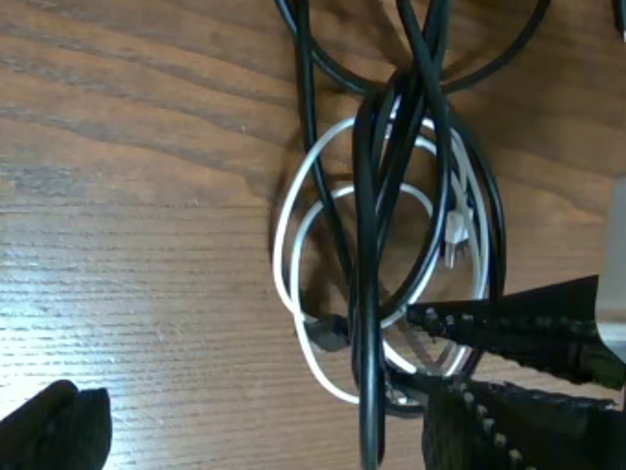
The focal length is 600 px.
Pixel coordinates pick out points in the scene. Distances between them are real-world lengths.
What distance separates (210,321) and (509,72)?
168 mm

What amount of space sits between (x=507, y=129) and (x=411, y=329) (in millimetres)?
101

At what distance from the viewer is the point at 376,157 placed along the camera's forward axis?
0.205 m

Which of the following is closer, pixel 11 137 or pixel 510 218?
pixel 11 137

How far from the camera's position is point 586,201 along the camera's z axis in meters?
0.317

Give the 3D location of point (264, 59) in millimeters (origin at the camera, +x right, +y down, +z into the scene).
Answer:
(-18, -63, 210)

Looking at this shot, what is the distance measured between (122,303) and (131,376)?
0.101 ft

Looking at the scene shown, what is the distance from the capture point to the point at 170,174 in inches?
8.13

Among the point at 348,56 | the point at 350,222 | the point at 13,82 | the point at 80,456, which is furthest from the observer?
the point at 350,222

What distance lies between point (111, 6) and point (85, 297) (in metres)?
0.098

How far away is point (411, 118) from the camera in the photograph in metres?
0.207

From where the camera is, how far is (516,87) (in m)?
0.271

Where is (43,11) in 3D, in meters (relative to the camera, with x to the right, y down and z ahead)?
(-0.082, -0.067, 0.172)

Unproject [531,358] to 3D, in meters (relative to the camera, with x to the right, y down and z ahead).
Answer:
(0.076, 0.043, 0.218)

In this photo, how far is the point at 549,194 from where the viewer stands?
0.991ft

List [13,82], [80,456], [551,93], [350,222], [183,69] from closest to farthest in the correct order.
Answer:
[80,456], [13,82], [183,69], [350,222], [551,93]

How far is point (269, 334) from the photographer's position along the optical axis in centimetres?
24.7

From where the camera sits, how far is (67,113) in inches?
7.23

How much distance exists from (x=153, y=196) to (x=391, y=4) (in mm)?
116

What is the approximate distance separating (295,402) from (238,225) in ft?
0.289

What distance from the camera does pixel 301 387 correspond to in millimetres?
263

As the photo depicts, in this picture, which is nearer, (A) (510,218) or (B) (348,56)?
(B) (348,56)

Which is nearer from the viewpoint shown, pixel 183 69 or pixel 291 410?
pixel 183 69
